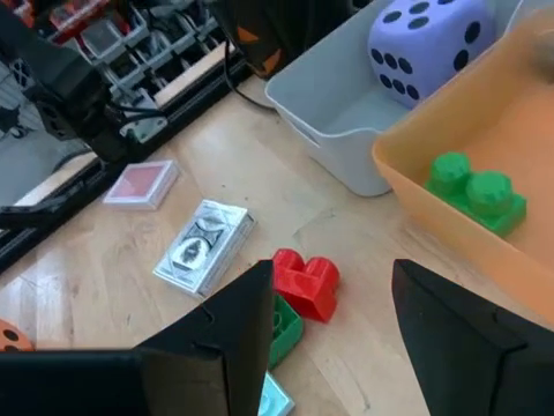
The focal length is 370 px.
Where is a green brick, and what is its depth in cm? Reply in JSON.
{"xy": [478, 192], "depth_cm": 23.4}
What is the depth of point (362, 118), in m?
0.385
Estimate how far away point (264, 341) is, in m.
0.088
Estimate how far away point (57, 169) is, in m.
0.655
